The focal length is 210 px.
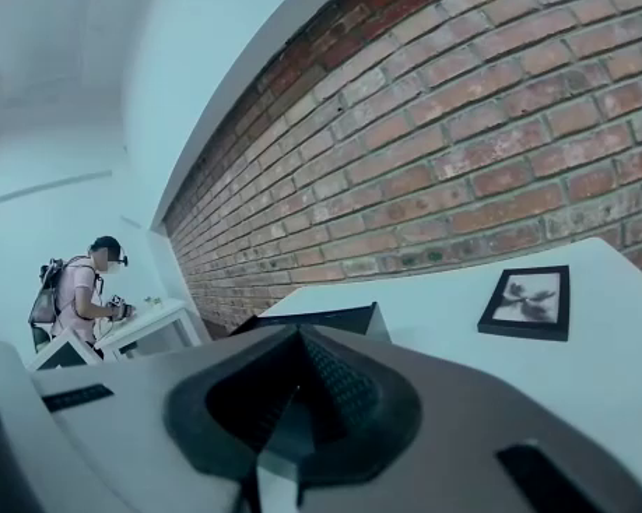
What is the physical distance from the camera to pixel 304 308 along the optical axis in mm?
561

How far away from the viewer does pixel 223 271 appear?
1.130 metres

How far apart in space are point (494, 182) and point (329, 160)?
1.225 feet

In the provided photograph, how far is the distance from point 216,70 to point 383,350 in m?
0.740

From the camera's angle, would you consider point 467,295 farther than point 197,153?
No

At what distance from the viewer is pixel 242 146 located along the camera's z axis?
26.49 inches

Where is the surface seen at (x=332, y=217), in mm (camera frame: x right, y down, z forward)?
(31, -106, 565)

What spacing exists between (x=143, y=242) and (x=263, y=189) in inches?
67.56

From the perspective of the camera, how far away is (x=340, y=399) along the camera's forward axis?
81 millimetres

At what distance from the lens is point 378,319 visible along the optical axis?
0.266 meters

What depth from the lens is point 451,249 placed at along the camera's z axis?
1.370ft

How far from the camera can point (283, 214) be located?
0.674 meters

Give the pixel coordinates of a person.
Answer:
(80, 290)

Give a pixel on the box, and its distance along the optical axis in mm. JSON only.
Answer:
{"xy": [327, 319], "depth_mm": 306}

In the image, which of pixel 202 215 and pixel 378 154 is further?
pixel 202 215

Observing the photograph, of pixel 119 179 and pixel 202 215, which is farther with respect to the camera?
pixel 119 179

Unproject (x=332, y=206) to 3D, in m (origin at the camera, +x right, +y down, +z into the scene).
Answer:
(0.031, -0.134, 0.552)

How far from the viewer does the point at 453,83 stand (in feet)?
0.931

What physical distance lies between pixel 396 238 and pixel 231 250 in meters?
0.793
